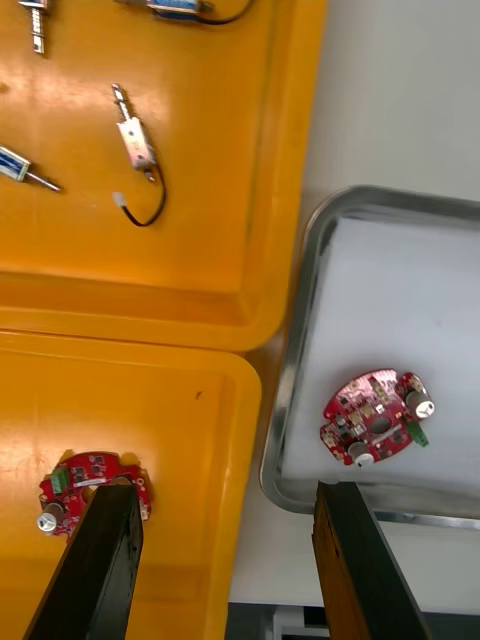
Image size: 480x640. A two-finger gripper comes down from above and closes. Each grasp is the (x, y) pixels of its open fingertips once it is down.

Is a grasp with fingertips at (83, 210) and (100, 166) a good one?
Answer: No

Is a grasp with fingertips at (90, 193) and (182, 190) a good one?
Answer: No

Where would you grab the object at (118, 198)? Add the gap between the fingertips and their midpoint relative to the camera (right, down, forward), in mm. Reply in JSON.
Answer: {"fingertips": [[128, 237], [143, 189]], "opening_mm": 35, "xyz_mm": [-66, -67, 274]}

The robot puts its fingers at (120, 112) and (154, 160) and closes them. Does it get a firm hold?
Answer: No

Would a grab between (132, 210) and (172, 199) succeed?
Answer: No

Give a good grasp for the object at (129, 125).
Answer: [[111, 145], [163, 127]]

